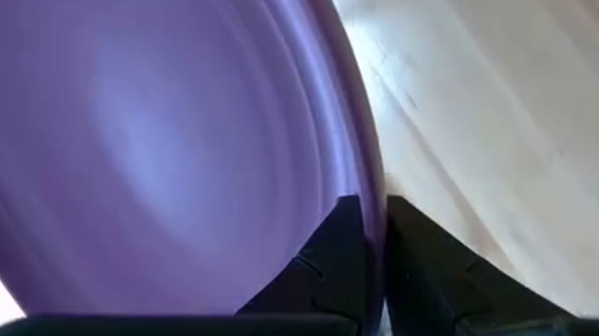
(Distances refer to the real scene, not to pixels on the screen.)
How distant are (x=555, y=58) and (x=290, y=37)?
0.199m

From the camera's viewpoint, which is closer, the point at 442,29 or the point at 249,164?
the point at 249,164

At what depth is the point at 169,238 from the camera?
0.561 feet

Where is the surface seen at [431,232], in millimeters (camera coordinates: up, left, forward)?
(-11, -23, 85)

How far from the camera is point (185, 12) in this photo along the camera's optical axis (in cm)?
13.0

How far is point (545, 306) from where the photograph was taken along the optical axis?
0.202 ft

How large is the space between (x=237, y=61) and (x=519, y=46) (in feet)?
0.650

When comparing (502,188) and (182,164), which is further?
(502,188)

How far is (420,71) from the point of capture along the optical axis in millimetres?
328

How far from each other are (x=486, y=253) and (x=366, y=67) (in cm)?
16.8

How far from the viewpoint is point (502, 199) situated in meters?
0.327

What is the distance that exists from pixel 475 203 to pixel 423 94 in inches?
3.46

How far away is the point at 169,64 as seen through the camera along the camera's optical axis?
0.142 meters

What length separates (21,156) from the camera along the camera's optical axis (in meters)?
0.187

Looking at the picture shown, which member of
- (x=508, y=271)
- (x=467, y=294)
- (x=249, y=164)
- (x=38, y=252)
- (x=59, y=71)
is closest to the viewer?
(x=467, y=294)

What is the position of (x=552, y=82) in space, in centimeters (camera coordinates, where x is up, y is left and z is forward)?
(4.7, -13.9, 25.7)

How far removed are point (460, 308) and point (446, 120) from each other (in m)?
0.288

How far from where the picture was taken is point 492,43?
0.275m

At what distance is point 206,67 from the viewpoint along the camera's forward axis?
0.134 meters

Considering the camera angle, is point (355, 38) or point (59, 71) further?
point (355, 38)

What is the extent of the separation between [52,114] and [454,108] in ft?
0.787

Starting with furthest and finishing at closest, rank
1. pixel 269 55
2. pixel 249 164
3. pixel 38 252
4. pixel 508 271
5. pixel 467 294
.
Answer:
1. pixel 508 271
2. pixel 38 252
3. pixel 249 164
4. pixel 269 55
5. pixel 467 294

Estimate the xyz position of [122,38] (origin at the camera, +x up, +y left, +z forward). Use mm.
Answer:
(39, 53, 148)
